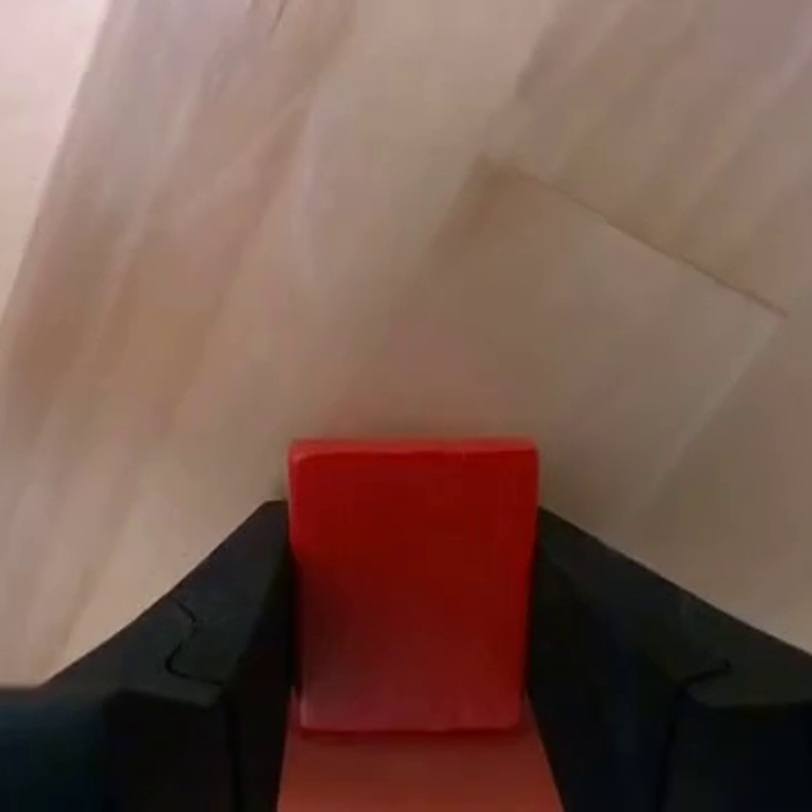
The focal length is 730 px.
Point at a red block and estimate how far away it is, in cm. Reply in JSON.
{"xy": [411, 510], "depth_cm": 8.5}
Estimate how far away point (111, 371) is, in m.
0.096
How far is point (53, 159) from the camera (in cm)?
8.6
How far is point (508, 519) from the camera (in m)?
0.085
